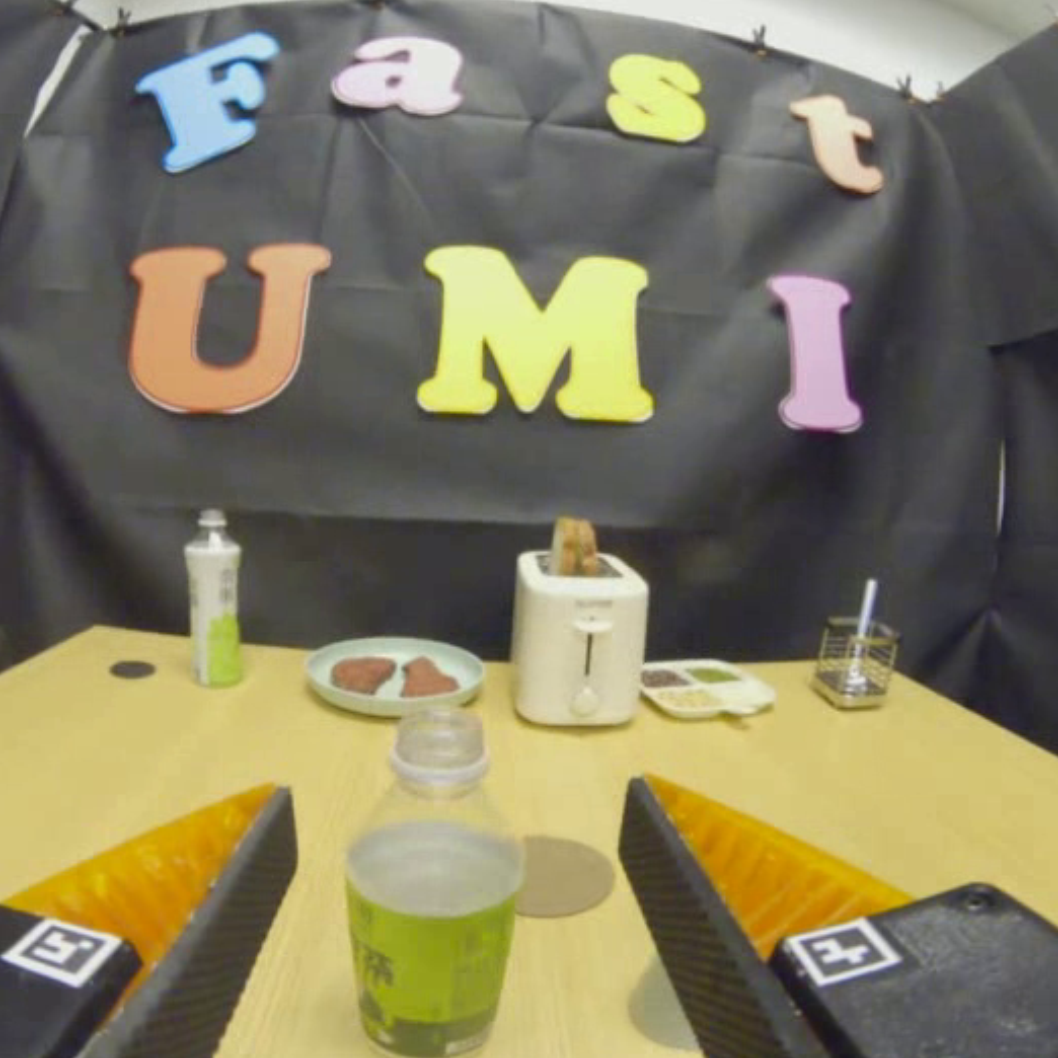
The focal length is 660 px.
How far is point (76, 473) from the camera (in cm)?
82.8
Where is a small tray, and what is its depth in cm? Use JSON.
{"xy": [706, 688], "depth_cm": 70.9}
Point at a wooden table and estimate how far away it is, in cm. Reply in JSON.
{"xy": [5, 783], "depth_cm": 35.5}
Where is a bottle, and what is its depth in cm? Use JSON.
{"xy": [432, 890], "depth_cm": 16.4}
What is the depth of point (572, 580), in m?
0.630
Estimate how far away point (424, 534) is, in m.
0.903
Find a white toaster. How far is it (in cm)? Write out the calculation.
Pixel: (580, 637)
Edge pixels: (514, 637), (643, 641)
Span in pixels = sqrt((643 - 514)^2 + (641 - 637)^2) = 129 px
Physical span: about 12.7 cm
Distance from the camera = focal length * physical span / span in pixels = 660 * 12.7 / 129 = 65.0 cm
